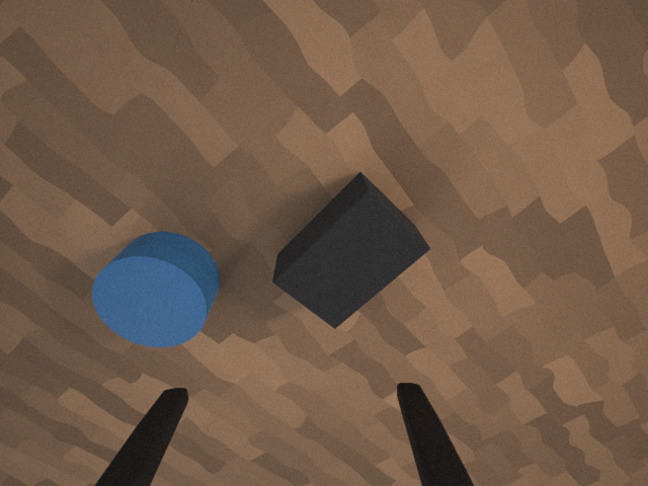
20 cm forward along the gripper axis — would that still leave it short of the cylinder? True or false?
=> False
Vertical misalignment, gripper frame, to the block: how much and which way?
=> Up 1.9 cm
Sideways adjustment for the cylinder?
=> Left 7.7 cm
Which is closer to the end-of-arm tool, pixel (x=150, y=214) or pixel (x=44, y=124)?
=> Pixel (x=150, y=214)
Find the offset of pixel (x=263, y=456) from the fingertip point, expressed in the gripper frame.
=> Left 3.9 cm / down 18.7 cm / forward 13.2 cm
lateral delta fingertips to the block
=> Right 2.4 cm
